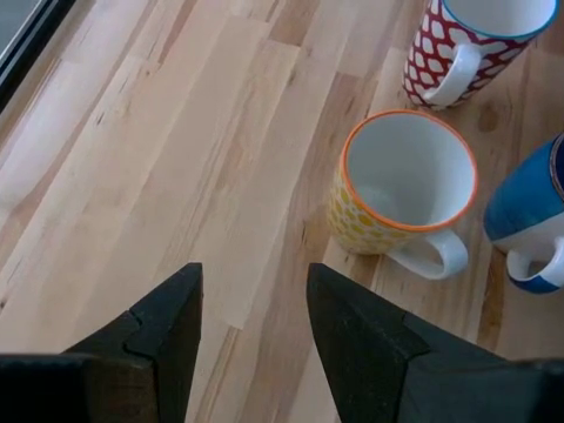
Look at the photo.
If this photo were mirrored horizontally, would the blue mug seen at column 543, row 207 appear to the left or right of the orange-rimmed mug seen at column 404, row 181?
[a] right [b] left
b
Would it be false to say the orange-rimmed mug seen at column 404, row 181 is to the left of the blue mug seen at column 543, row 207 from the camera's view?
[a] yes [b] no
b
